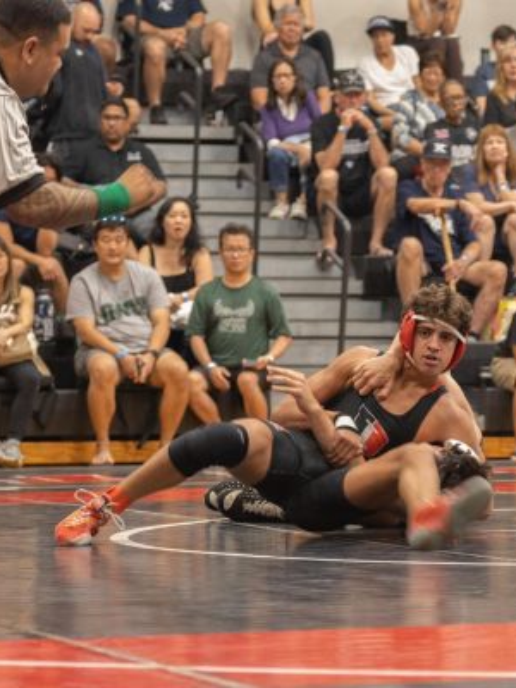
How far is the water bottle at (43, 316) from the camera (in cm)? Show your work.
Edge pixels: (44, 288), (44, 343)
Real span: about 34.8 cm
Span in pixels = 343 - 288 = 55 px
Focal length: about 2040 px
Depth = focal length * real span / span in pixels = 2040 * 34.8 / 55 = 1290.8 cm
